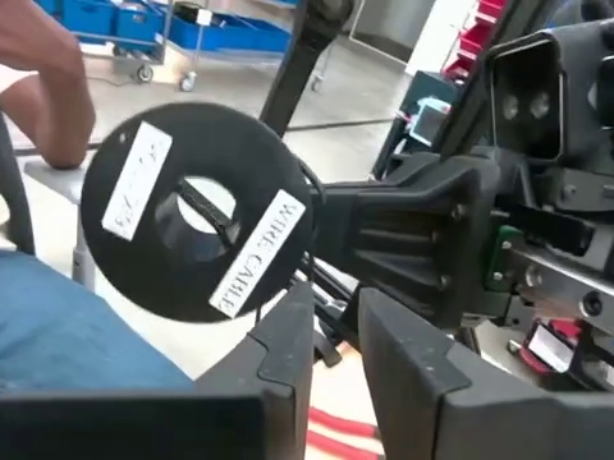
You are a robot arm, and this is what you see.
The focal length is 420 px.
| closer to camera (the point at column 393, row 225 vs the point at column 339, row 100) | the point at column 393, row 225 |
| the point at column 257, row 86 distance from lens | 4.08 m |
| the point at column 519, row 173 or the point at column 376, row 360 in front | the point at column 376, row 360 |
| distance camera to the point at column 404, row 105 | 2.31 m |
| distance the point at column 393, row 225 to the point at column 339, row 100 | 4.53 m |
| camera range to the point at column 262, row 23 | 4.15 m |
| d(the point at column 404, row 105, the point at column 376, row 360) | 2.40 m |
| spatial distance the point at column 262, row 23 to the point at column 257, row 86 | 0.67 m |
